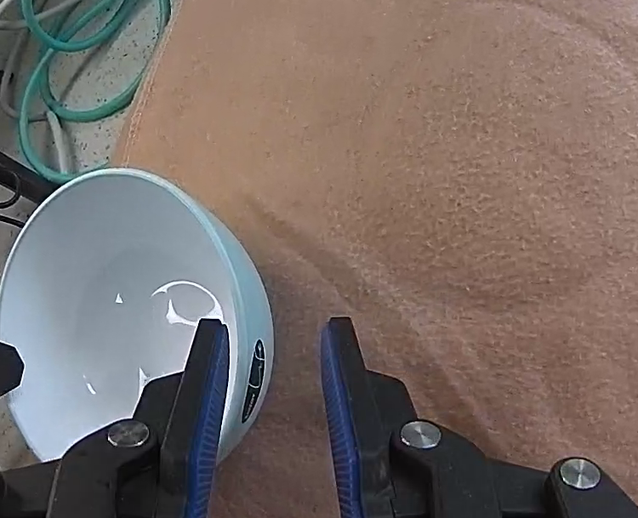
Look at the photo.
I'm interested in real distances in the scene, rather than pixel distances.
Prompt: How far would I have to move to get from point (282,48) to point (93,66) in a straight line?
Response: 0.171 metres

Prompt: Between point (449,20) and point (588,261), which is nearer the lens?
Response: Point (588,261)

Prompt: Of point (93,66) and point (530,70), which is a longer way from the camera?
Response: Point (93,66)

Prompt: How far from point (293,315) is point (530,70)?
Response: 0.127 metres

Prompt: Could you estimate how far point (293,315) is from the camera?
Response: 0.193 metres

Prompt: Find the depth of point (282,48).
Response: 0.215 metres

